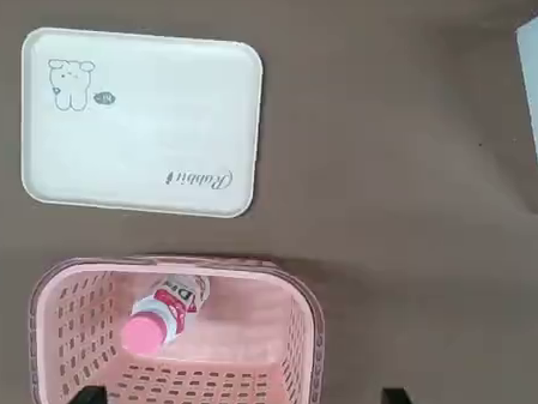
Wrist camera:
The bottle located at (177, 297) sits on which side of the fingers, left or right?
left

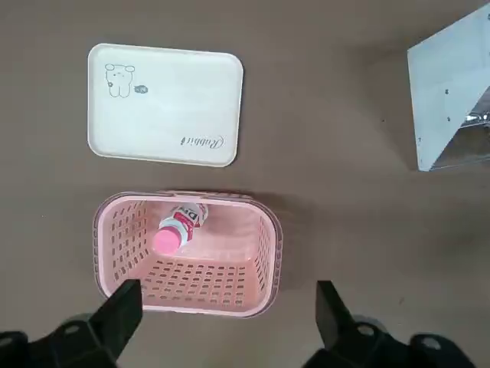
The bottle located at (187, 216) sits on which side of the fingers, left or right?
left

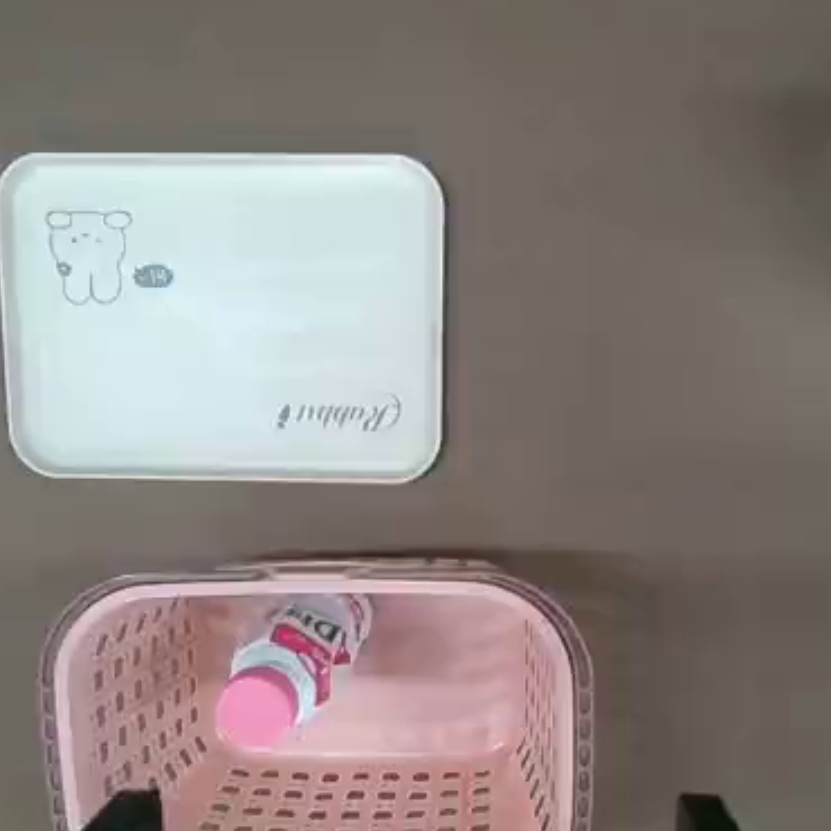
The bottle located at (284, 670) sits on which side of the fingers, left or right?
left

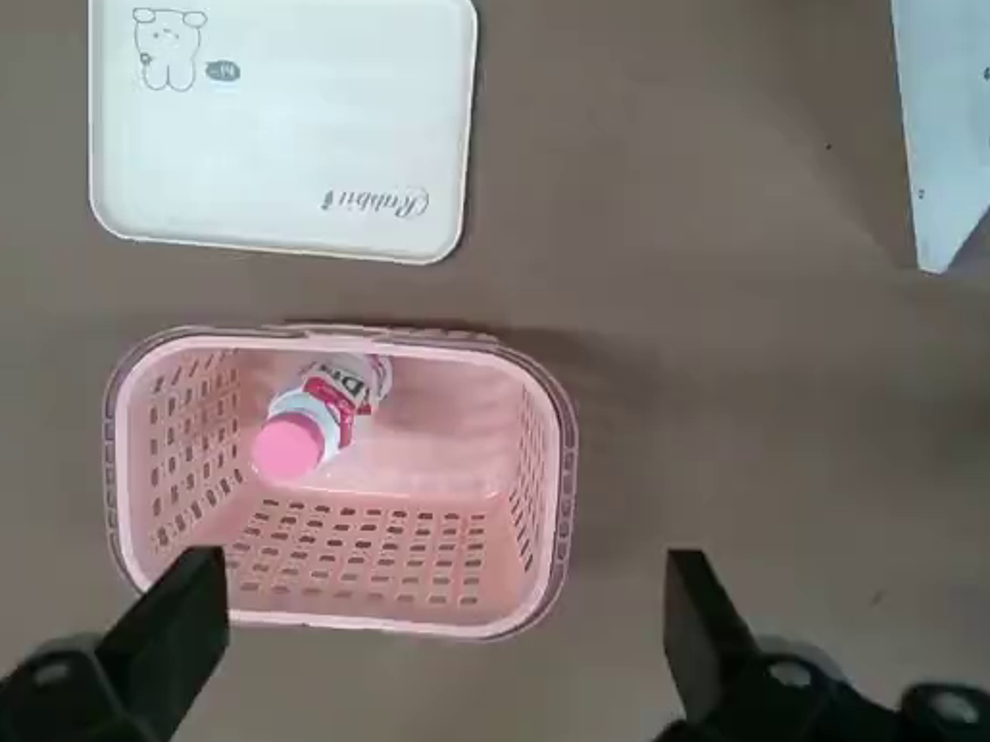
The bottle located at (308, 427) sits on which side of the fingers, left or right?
left

